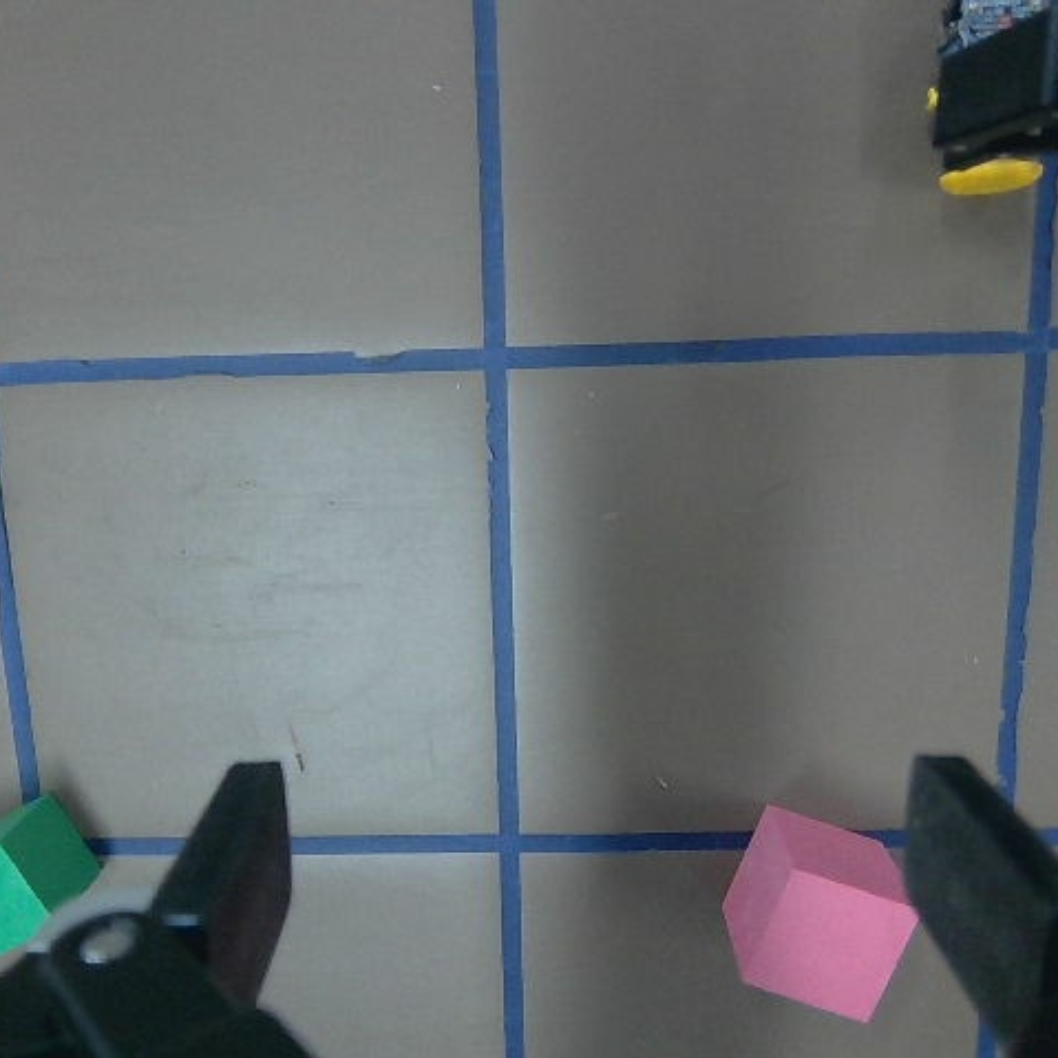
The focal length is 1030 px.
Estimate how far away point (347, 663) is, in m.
0.50
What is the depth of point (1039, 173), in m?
0.42
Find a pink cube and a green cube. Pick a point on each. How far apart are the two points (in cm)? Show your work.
Pink cube: at (820, 917), depth ≈ 44.4 cm
Green cube: at (25, 862), depth ≈ 47.5 cm
Gap across the image ≈ 35.8 cm
Depth gap = 47.5 − 44.4 = 3.1 cm
Straight-line distance = √(gap across the image² + depth gap²) = √(35.8² + 3.1²) = 35.9 cm
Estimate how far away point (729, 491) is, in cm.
47.3
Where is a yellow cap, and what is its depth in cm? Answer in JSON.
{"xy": [968, 182], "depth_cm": 42.3}
